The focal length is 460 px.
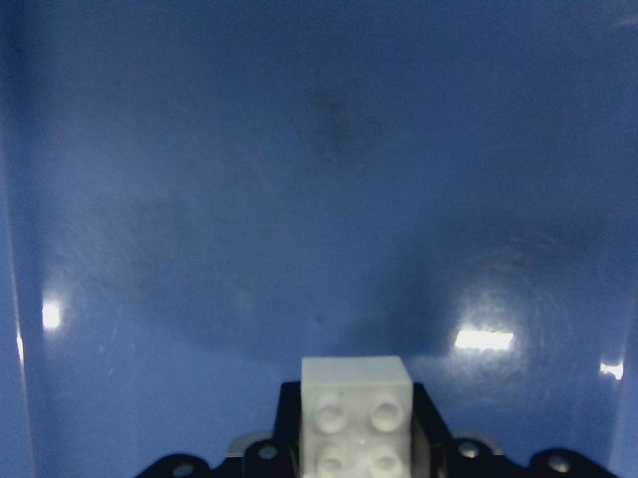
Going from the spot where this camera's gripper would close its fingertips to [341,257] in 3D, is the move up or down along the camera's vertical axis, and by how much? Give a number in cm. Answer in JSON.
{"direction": "up", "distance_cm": 5.2}

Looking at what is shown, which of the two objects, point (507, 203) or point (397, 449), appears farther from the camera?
point (507, 203)

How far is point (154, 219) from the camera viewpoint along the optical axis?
0.161m

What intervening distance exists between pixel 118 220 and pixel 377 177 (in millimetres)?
91

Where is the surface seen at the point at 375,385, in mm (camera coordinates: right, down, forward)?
(15, 41, 131)

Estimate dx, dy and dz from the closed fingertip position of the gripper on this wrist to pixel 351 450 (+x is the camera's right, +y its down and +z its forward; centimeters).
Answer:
(-0.4, 0.2, -2.9)

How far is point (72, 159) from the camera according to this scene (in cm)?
15.8

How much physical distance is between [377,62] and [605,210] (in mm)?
90

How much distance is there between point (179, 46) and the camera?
149 mm

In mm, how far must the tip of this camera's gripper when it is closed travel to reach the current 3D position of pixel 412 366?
24

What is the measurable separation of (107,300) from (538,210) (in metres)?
0.154

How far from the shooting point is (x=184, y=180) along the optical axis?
158 mm

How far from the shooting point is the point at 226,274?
16.3 cm

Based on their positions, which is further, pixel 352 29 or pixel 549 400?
pixel 549 400

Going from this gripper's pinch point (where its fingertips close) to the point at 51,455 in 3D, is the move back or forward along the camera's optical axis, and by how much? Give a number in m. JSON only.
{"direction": "forward", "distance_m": 0.019}

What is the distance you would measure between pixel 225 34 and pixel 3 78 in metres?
0.075

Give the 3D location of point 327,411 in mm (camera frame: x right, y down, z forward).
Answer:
(2, 48, 131)

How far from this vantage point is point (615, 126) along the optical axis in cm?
14.8

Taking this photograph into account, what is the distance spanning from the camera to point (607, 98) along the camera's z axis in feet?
0.482

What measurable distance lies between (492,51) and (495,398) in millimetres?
120

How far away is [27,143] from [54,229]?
0.099 feet

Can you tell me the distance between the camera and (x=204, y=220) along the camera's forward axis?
0.160 meters

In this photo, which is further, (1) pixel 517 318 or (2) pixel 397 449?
(1) pixel 517 318

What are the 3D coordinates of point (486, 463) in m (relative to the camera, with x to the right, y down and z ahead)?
(0.038, 0.052, 0.107)

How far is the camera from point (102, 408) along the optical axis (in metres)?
0.175
